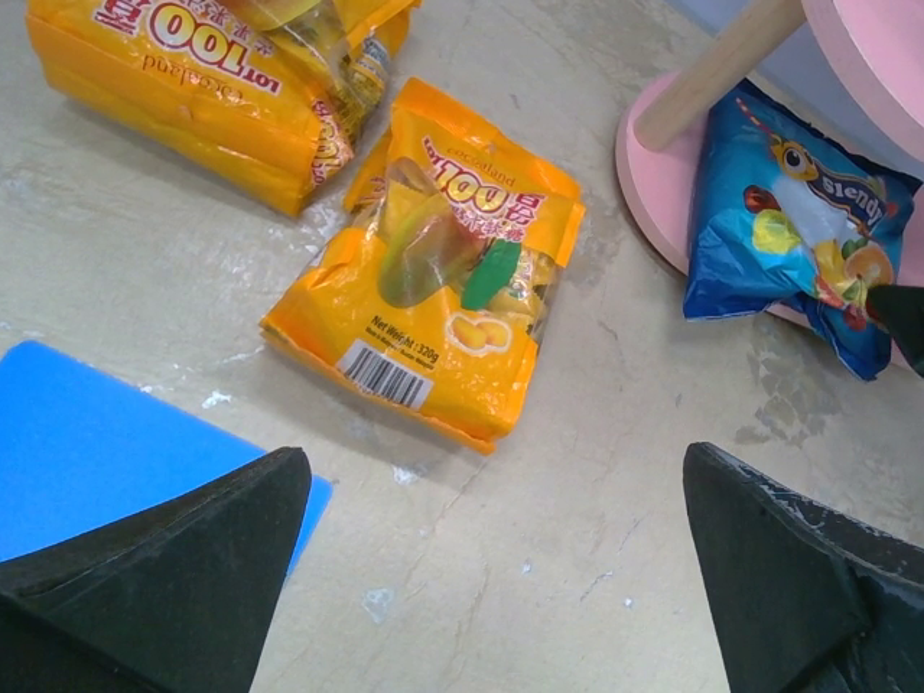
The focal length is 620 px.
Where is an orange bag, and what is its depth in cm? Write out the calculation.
Position in the image: (410, 311)
Endpoints: (352, 216), (541, 330)
Size in pixels = √((541 − 352)² + (330 − 216)²) = 221 px
True size ≈ 11.1 cm
Depth = focal length × true size ÷ size in pixels = 620 × 11.1 ÷ 221 = 31.1 cm
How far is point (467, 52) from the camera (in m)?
0.432
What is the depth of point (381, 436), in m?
0.341
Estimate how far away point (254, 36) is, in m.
0.312
